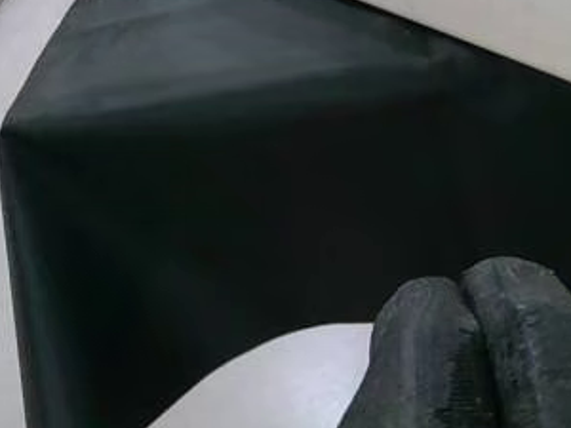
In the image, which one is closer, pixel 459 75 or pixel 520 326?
pixel 520 326

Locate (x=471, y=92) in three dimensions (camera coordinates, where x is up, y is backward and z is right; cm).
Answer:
(4.3, -26.5, 6.4)

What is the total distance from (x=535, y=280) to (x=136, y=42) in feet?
0.92

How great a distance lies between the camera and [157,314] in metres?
0.35

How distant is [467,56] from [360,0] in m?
0.06

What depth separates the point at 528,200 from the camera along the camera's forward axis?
0.29 meters

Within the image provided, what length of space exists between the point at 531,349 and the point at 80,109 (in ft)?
0.87

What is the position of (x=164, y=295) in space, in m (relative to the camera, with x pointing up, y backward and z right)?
(-0.035, -0.349, -0.051)

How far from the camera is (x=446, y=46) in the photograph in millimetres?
270

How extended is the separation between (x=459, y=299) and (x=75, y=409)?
29.9 centimetres

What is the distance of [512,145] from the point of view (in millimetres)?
274

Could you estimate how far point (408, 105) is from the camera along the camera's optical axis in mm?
274

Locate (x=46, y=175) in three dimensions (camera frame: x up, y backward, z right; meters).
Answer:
(0.015, -0.320, -0.091)

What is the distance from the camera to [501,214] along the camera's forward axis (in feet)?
0.97

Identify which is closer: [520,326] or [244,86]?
[520,326]

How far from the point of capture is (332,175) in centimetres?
30.0

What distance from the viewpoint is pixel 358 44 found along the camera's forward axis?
288 millimetres

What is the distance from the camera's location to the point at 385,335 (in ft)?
0.27

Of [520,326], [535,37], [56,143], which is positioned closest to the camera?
[520,326]

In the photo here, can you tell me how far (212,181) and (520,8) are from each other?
0.14m

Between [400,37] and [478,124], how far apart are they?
4.4 cm

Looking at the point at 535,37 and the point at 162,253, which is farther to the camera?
the point at 162,253

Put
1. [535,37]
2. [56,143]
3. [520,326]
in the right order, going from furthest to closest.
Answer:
[56,143], [535,37], [520,326]
